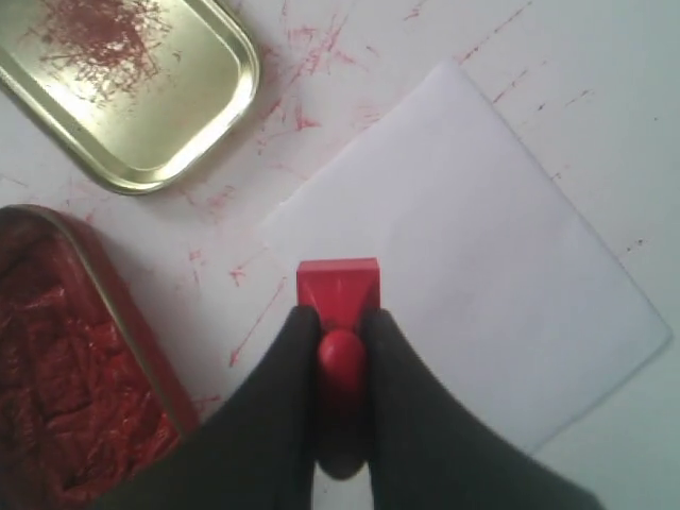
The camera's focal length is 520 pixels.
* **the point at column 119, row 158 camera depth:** 219 mm
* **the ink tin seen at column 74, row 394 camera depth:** 215 mm
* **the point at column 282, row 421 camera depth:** 83 mm
